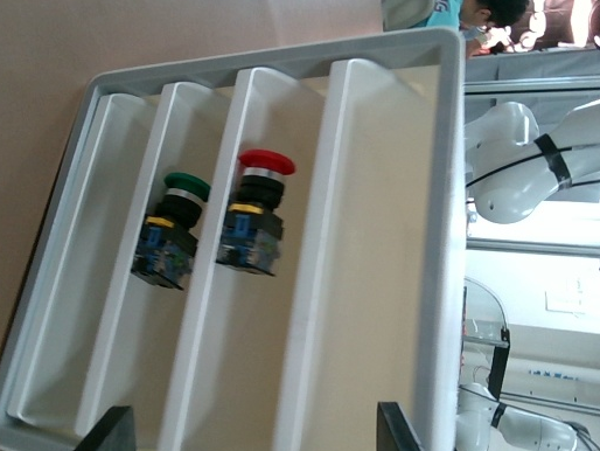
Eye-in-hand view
[request] the depth at the green-capped button at <172, 231>, in millimetres?
[reply] 295 millimeters
[request] From the camera, how far is the spot at pixel <340, 179>, in millimetres?
[reply] 266 millimeters
[request] The spot at pixel <41, 1> or the spot at pixel <210, 42>, farther from camera?
[reply] the spot at pixel <210, 42>
[request] Is the spot at pixel <454, 312> further away from the camera than the spot at pixel <56, 78>? (yes/no)
[reply] no
[request] How much distance separates the camera from the spot at pixel <271, 116>, in millimetres?
[reply] 323 millimeters
[request] Quick one: depth of the spot at pixel <62, 226>, in millimetres?
[reply] 327 millimeters
